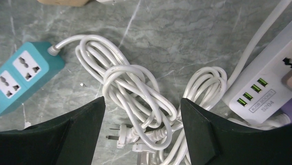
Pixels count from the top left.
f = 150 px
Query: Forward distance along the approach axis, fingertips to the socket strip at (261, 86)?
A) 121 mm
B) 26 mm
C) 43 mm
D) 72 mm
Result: B)
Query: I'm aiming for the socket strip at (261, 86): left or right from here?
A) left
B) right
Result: B)
